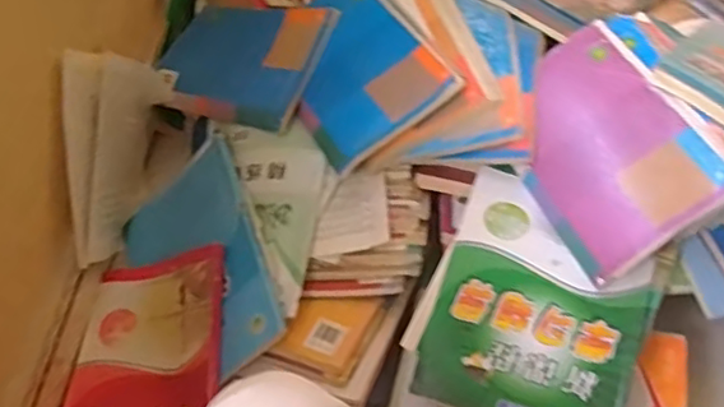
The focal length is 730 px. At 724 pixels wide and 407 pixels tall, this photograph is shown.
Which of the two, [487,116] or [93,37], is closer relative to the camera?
[487,116]

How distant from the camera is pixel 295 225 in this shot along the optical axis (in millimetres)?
862

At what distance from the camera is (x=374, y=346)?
81.8 centimetres

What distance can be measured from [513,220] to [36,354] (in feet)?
1.827

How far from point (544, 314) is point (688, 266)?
0.189 metres

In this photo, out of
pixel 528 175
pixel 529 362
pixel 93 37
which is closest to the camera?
pixel 529 362

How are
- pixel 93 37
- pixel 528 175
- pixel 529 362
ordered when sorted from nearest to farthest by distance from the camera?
pixel 529 362 < pixel 528 175 < pixel 93 37

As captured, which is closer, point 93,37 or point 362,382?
point 362,382

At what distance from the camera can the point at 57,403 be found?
873mm

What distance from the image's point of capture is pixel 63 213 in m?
0.875

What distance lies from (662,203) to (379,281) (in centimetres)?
31.6

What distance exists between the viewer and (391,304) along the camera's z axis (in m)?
0.847

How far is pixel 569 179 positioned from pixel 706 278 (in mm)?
187

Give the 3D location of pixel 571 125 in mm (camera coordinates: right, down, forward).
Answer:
(240, -89, 823)

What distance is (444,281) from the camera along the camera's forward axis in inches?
30.56

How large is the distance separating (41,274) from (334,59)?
1.413 ft

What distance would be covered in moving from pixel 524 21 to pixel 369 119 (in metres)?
0.240

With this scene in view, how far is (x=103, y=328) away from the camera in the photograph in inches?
36.84

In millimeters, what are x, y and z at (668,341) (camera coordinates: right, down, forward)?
(334, 150, 790)

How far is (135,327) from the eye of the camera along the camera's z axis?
937mm

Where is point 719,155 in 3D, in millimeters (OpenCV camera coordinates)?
(365, -49, 730)

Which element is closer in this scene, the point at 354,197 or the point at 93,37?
the point at 354,197

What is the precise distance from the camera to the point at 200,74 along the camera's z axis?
1.047 metres
